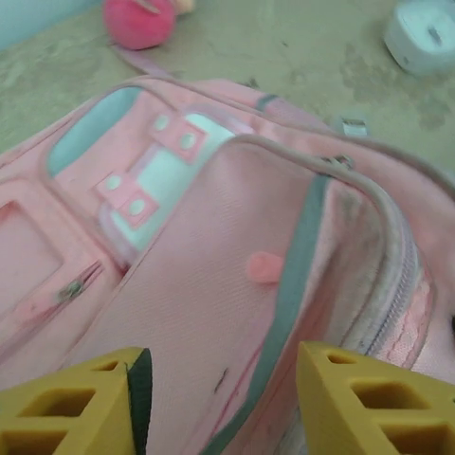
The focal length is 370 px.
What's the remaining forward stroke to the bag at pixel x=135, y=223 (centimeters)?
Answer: The bag at pixel x=135, y=223 is 17.4 cm ahead.
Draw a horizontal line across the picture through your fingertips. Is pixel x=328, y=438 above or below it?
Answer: In the picture, pixel x=328, y=438 is below the fingertips.
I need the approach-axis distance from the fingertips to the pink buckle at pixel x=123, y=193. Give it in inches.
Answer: 7.7 in from the fingertips.
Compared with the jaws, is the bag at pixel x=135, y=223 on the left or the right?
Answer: I'd say left.
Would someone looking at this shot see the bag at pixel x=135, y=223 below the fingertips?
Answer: No.
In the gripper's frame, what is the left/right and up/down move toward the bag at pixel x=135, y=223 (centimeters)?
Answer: It's 6.1 cm left and 4.6 cm down in the gripper's frame.
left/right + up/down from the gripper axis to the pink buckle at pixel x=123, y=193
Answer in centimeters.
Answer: Move 7.3 cm left and 3.1 cm down.
